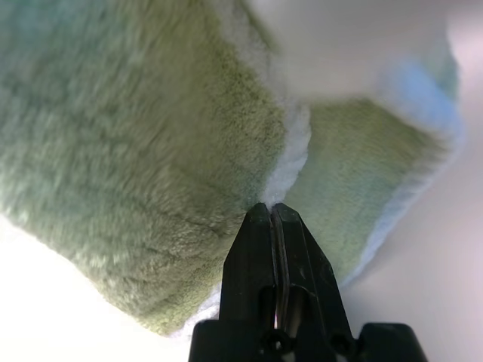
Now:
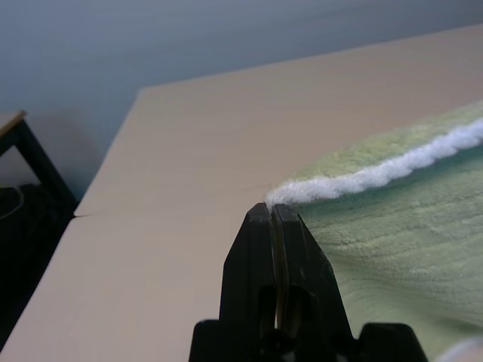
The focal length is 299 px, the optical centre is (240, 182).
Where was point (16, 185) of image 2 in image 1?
out of view
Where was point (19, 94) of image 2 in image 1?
out of view
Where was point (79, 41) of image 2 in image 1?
out of view
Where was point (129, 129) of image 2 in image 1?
out of view
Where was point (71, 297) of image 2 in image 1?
out of view
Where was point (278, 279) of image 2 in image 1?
on the gripper
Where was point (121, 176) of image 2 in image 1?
out of view
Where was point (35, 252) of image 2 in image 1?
out of view
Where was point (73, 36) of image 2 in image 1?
out of view
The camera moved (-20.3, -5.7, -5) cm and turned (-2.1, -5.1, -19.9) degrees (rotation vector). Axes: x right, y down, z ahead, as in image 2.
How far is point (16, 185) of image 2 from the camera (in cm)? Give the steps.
Match in image 1: out of view, so can't triangulate
Estimated depth: about 138.2 cm
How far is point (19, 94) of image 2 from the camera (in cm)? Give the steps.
Match in image 1: out of view, so can't triangulate
Estimated depth: about 125.3 cm
